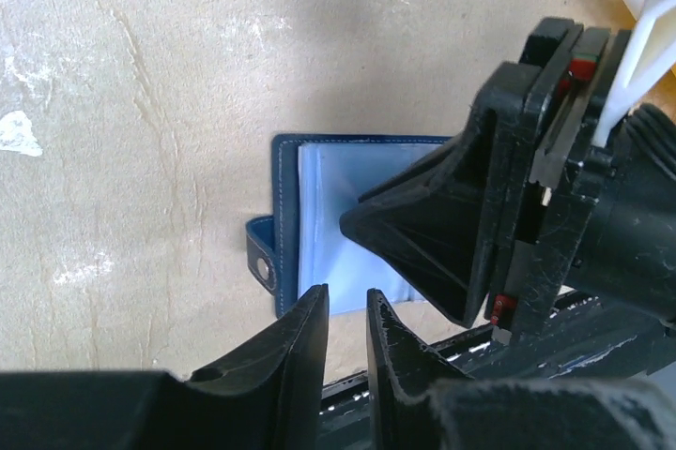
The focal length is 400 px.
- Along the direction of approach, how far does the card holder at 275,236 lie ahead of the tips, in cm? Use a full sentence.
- Depth-wise, along the approach, the card holder at 275,236 lies in front of the fingers by 5.2 centimeters.
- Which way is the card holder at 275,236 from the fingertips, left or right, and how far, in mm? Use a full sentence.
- The off-center distance of the card holder at 275,236 from the gripper centerline is 39 millimeters to the left.
